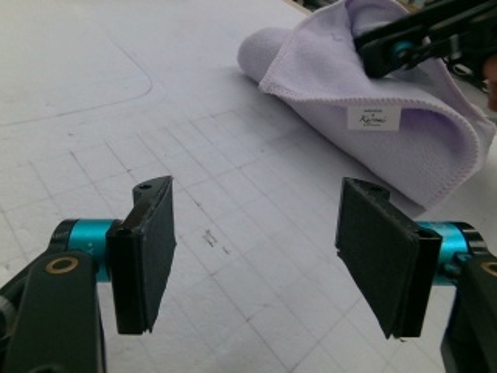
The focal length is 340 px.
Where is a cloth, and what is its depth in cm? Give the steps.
Pixel: (393, 117)
Endpoints: (300, 25), (484, 160)
Span in the image = sqrt((484 - 300)^2 + (160 - 25)^2) = 228 px
True span: about 15.2 cm
Distance = focal length * true span / span in the image = 340 * 15.2 / 228 = 22.7 cm
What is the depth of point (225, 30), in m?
0.36
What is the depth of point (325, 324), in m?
0.15
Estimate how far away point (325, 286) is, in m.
0.16
